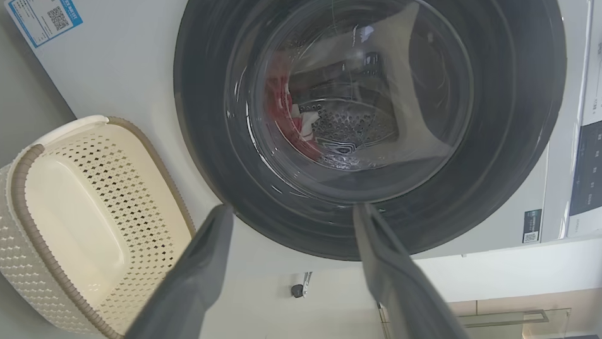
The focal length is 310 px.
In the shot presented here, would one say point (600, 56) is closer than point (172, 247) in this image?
Yes

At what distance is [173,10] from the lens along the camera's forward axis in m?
0.33

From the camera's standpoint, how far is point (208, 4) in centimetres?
30.6

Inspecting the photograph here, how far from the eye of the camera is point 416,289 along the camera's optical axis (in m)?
0.07

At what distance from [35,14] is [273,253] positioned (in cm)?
44.6

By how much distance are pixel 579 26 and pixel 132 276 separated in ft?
2.05

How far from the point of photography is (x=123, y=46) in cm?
35.6

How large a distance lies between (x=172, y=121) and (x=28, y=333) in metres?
0.32

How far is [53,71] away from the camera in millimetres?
375

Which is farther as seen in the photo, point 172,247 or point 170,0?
point 172,247

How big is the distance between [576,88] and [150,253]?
58.3cm

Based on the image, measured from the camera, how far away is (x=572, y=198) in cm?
41.7

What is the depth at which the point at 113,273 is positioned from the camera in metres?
0.46

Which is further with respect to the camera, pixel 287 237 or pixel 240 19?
pixel 287 237

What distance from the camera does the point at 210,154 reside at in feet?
1.30

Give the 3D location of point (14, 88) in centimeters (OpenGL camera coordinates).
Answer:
(-38.7, 10.9, -38.5)

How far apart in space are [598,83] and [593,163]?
0.11 meters

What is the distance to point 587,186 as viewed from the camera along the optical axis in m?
0.41

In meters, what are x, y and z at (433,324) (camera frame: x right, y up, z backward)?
(0.026, -0.030, -0.063)

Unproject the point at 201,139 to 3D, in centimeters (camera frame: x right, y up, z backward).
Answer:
(-12.6, 3.7, -38.5)

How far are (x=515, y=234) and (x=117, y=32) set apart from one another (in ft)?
1.93
